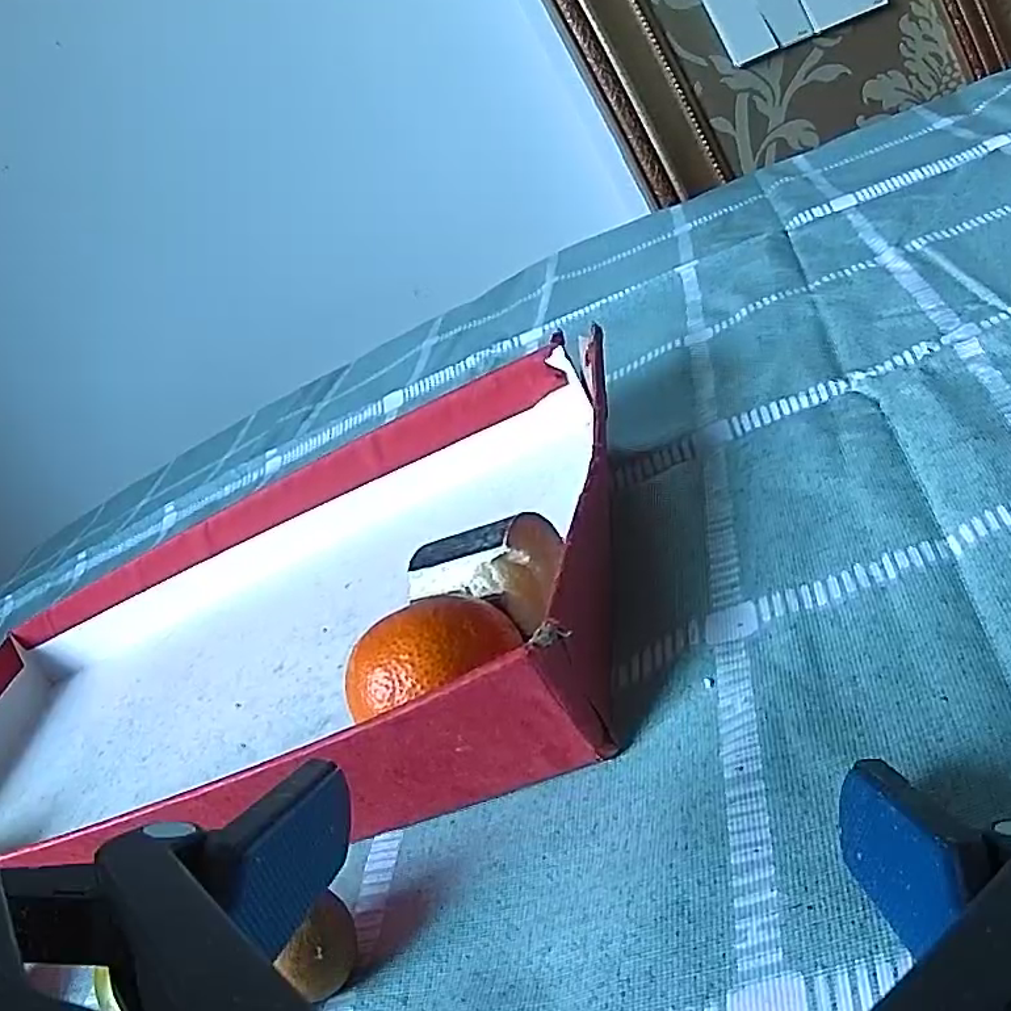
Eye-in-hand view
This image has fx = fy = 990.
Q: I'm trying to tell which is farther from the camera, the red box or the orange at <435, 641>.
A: It's the red box.
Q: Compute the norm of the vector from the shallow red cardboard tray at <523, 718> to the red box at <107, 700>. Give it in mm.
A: It's about 258 millimetres.
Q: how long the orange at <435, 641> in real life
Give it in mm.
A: around 40 millimetres
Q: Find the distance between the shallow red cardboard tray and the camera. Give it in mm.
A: Looks like 204 millimetres.
